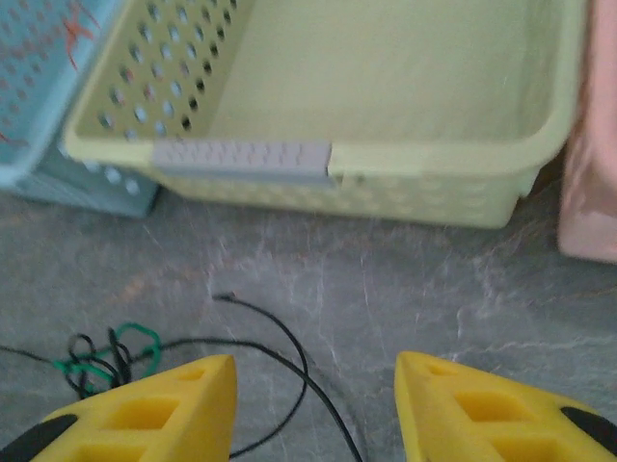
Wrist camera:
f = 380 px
Looking at this photo, would you say the green basket at <434, 168> is nearer to the camera than the point at <91, 101>?

yes

How far is the point at <302, 303> from where the picture was taken? Report lengths in inches.

around 7.7 inches

In this picture, how far from the camera is the point at <521, 313>? Report lengths in inches.

around 6.2 inches

Say which is more distant from the camera: the point at <31, 248> or the point at <202, 349>.

the point at <31, 248>

